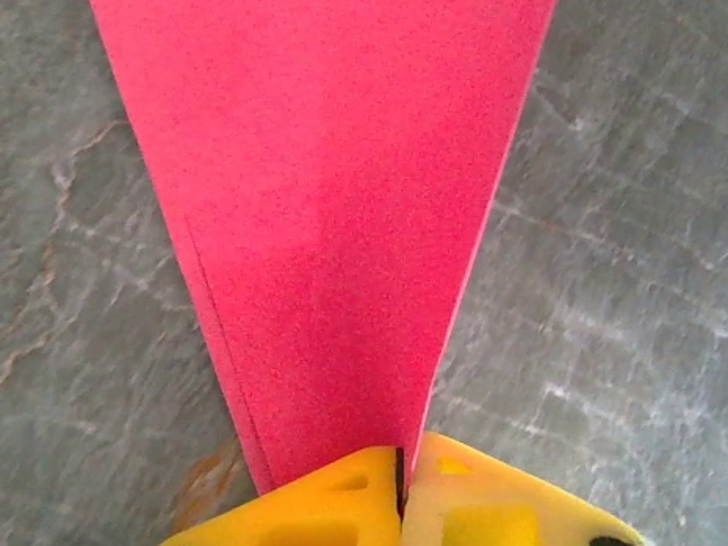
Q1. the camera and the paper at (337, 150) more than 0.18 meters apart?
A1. No.

